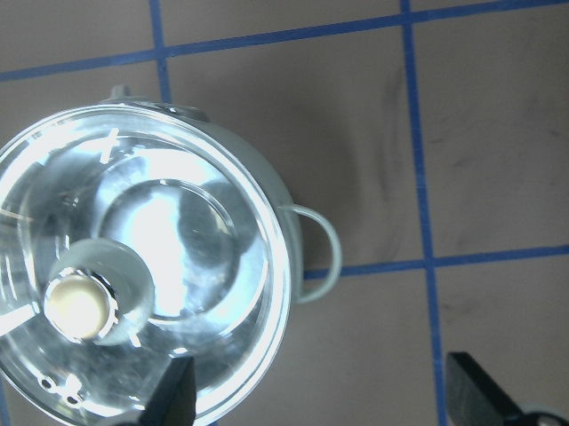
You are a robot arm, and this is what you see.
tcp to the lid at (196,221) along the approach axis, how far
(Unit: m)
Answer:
0.222m
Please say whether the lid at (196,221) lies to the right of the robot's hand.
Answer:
no
